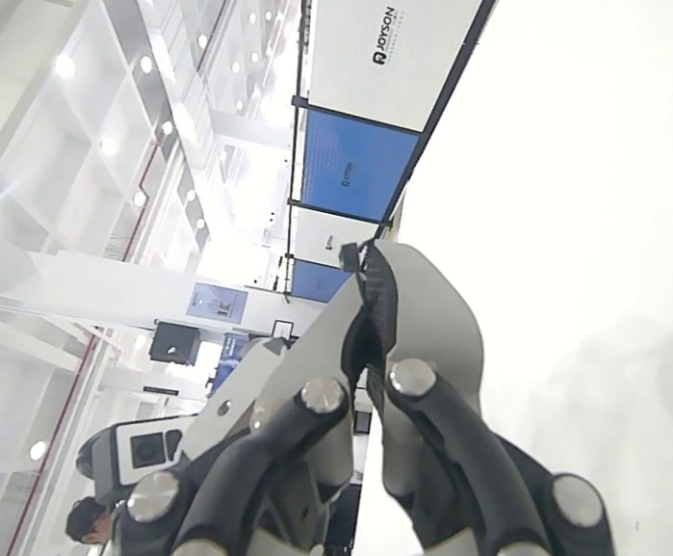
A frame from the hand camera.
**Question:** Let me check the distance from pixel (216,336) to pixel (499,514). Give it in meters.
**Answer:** 6.08

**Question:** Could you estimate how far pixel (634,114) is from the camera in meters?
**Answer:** 0.18

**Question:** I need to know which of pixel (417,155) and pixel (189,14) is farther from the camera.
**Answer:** pixel (189,14)

